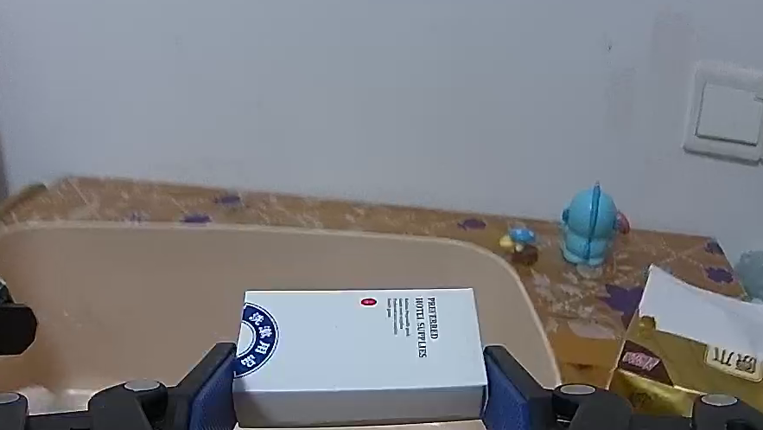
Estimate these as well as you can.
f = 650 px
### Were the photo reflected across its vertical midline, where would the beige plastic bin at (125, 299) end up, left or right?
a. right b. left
a

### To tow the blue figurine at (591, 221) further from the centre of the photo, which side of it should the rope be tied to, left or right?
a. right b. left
a

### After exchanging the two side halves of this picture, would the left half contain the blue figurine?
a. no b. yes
b

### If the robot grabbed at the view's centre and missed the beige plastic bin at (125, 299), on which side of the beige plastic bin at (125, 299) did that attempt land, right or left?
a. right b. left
a

